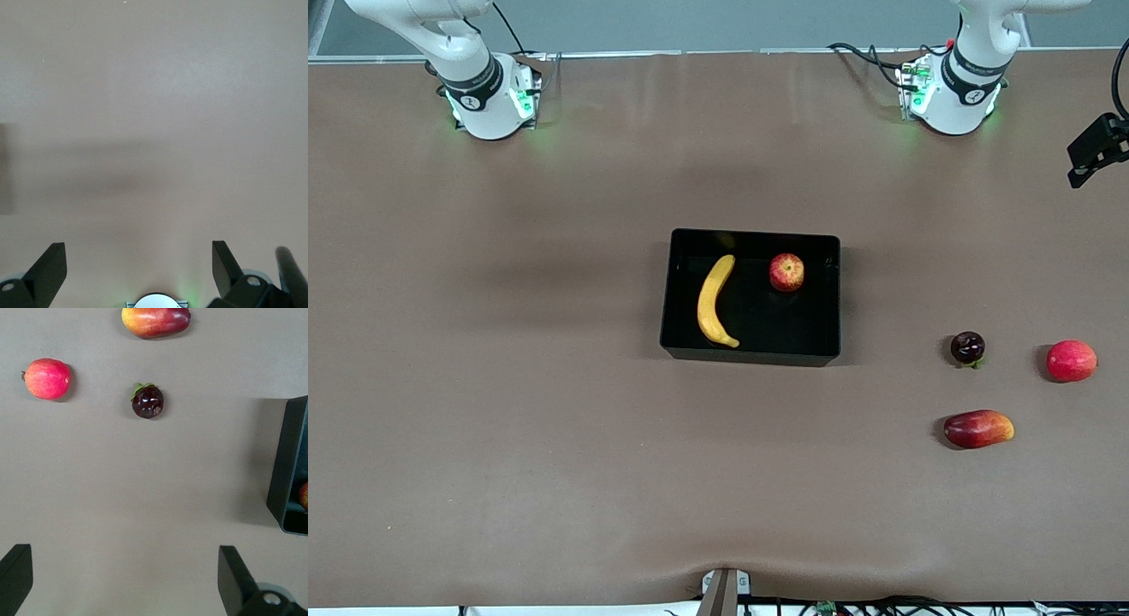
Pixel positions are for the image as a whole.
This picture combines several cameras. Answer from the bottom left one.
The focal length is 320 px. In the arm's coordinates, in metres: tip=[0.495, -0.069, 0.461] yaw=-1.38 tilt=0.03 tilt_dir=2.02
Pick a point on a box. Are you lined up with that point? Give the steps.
Box: pixel (296, 456)
Spot straight below the gripper: (147, 450)
Error right in the picture: about 0.248 m
Error up in the picture: about 0.000 m
Picture right, in the arm's axes = (cos(yaw), sin(yaw)) = (cos(-1.38), sin(-1.38)) = (0.190, -0.982)
Picture up, in the arm's axes = (-sin(yaw), cos(yaw)) = (0.982, 0.190)
Move = error right * picture right + error up * picture up = 0.248 * (0.190, -0.982) + 0.000 * (0.982, 0.190) = (0.047, -0.244) m
New position = tip + move = (0.495, -0.069) + (0.047, -0.244) = (0.542, -0.313) m
Length of the move = sqrt(0.047^2 + (-0.244)^2) = 0.248 m
Lined up (within 0.02 m)? 0.248 >= 0.02, so no
